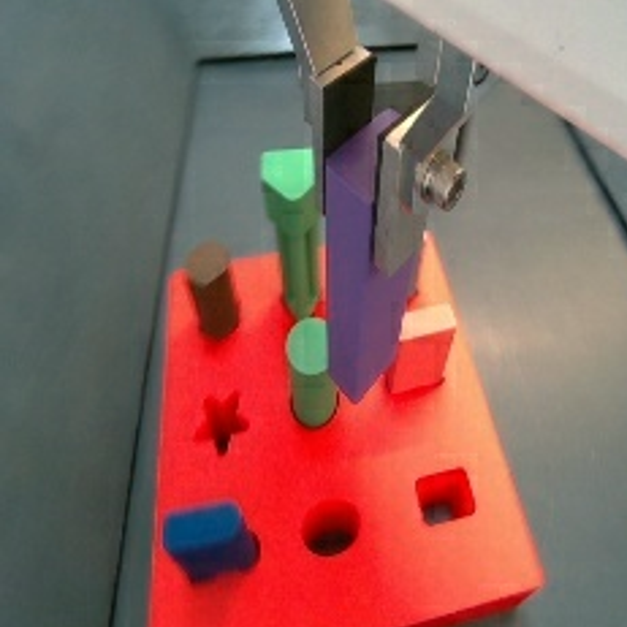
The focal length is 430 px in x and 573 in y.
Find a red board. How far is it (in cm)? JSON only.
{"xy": [386, 465], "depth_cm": 28.4}
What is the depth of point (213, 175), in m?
0.503
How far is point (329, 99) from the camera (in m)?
0.131
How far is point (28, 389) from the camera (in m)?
0.288
